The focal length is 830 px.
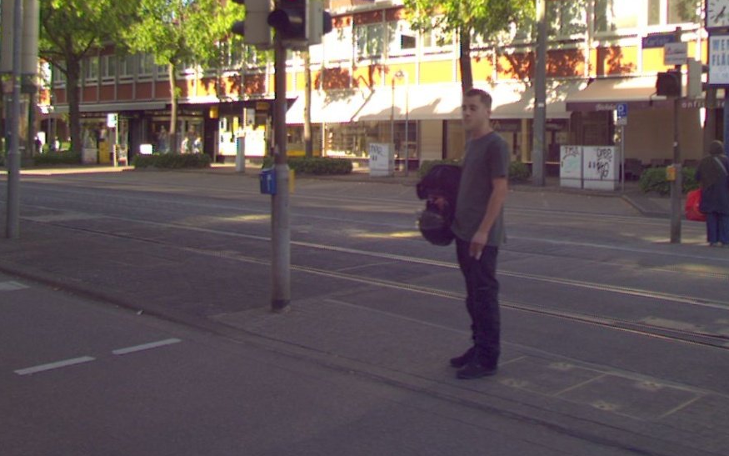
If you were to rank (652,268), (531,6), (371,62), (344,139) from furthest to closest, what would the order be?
(344,139)
(371,62)
(531,6)
(652,268)

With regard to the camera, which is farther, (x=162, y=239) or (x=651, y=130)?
(x=651, y=130)

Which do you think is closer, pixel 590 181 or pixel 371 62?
pixel 590 181

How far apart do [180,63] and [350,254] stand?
127 feet

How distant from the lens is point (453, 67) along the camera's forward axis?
36.3 m

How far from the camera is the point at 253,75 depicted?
46.7 metres

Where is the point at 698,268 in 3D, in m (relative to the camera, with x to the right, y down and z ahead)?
(3.91, 0.46, 9.60)

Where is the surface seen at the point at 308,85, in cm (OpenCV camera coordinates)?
(-251, -634, 3771)

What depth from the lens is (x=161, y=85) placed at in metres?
52.9

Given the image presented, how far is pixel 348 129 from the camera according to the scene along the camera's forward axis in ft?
146

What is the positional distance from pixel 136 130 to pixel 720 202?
52.3 m

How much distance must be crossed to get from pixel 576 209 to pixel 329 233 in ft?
34.1

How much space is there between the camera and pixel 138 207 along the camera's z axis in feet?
57.7

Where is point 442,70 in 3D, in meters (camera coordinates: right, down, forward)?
(3.54, -6.90, 36.75)

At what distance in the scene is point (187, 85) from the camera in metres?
51.0

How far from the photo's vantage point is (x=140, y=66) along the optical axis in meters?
54.9

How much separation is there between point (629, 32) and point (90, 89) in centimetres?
4087

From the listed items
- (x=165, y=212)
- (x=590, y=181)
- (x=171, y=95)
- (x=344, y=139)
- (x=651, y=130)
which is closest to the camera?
(x=165, y=212)

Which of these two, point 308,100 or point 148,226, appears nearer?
point 148,226

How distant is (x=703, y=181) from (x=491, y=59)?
23.4 metres

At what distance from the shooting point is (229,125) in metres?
52.7

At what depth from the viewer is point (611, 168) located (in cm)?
2663

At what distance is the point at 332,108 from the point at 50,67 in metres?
30.9
